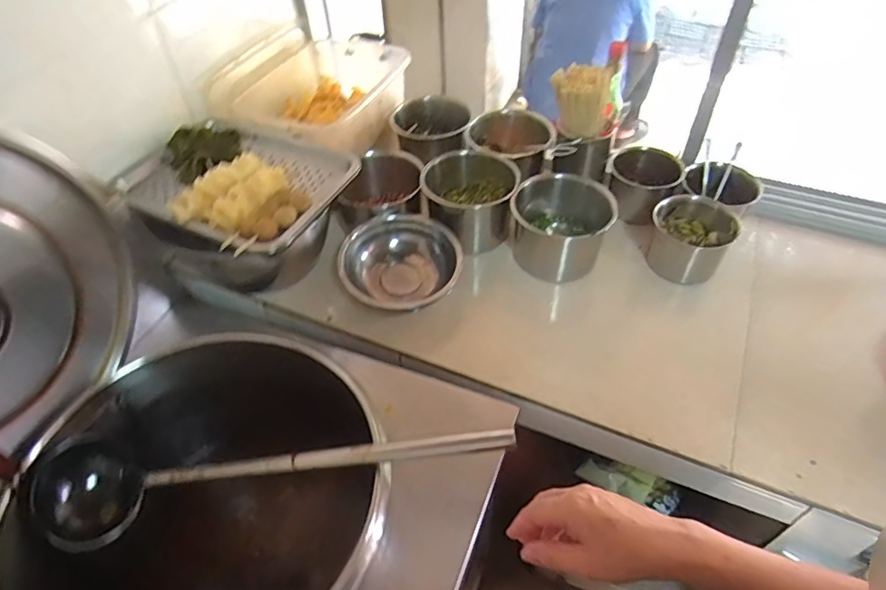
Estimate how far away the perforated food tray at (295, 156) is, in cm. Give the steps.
Edge pixels: (112, 185), (360, 163)
Real size ≈ 40.3 cm
Size in pixels = √((360 − 112)² + (185 − 163)²) = 249 px
Focal length ≈ 530 px
Distance = focal length × real size ÷ size in pixels = 530 × 40.3 ÷ 249 = 85.8 cm
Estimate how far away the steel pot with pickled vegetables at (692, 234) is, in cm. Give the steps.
Edge pixels: (649, 234), (740, 234)
Real size ≈ 15.9 cm
Size in pixels = 740 − 649 = 91 px
Distance = focal length × real size ÷ size in pixels = 530 × 15.9 ÷ 91 = 92.6 cm
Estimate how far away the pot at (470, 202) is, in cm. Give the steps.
Edge pixels: (470, 149), (470, 256)
Real size ≈ 19.9 cm
Size in pixels = 256 − 149 = 107 px
Distance = focal length × real size ÷ size in pixels = 530 × 19.9 ÷ 107 = 98.6 cm
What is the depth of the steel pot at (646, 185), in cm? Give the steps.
Edge pixels: (646, 146), (646, 225)
Real size ≈ 15.2 cm
Size in pixels = 225 − 146 = 79 px
Distance = focal length × real size ÷ size in pixels = 530 × 15.2 ÷ 79 = 102.0 cm
